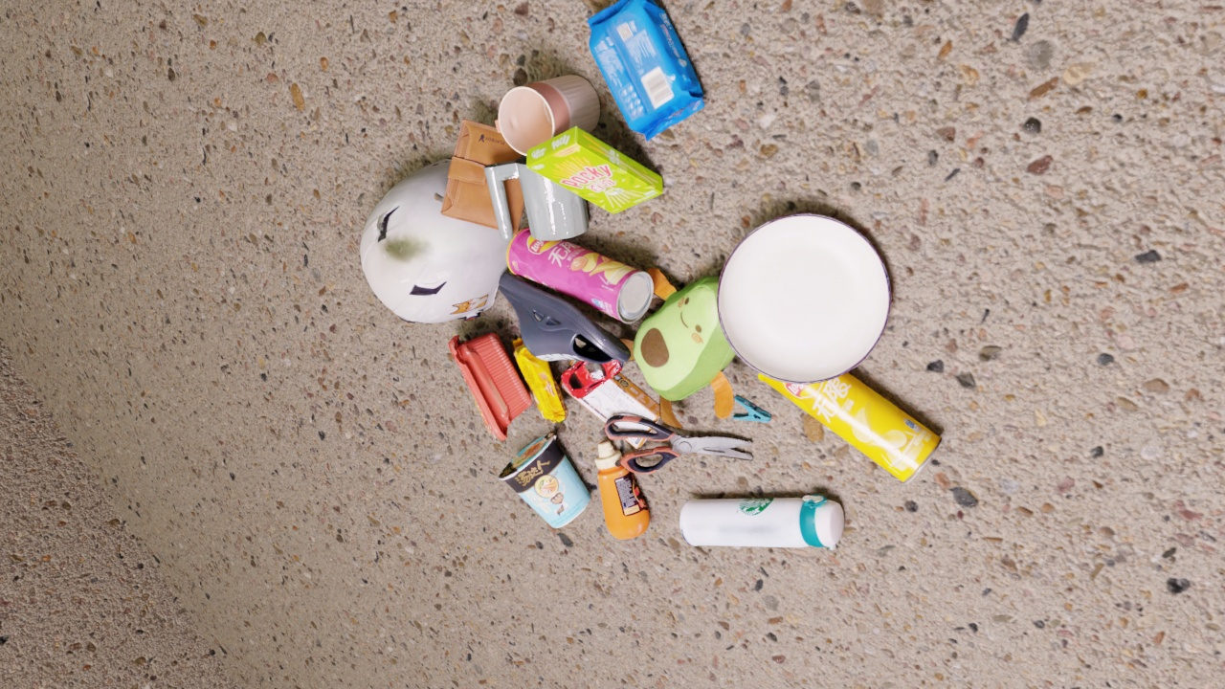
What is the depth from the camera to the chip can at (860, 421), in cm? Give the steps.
Edges: (760, 374), (910, 479)
Actual size across the view ≈ 21.6 cm
Size in the image = √((910 - 760)² + (479 - 374)²) = 183 px
Focal length ≈ 880 px
Distance = focal length · actual size / size in the image = 880 · 21.6 / 183 = 103.9 cm
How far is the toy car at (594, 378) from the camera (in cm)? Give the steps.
Edges: (570, 395), (621, 361)
Actual size across the view ≈ 8.6 cm
Size in the image = √((621 - 570)² + (395 - 361)²) = 61 px
Distance = focal length · actual size / size in the image = 880 · 8.6 / 61 = 124.1 cm
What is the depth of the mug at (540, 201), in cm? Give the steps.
Edges: (491, 202), (586, 203)
Actual size across the view ≈ 12.3 cm
Size in the image = √((586 - 491)² + (203 - 202)²) = 95 px
Distance = focal length · actual size / size in the image = 880 · 12.3 / 95 = 113.9 cm
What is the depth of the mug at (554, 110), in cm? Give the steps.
Edges: (497, 129), (597, 94)
Actual size across the view ≈ 13.2 cm
Size in the image = √((597 - 497)² + (129 - 94)²) = 106 px
Distance = focal length · actual size / size in the image = 880 · 13.2 / 106 = 109.6 cm
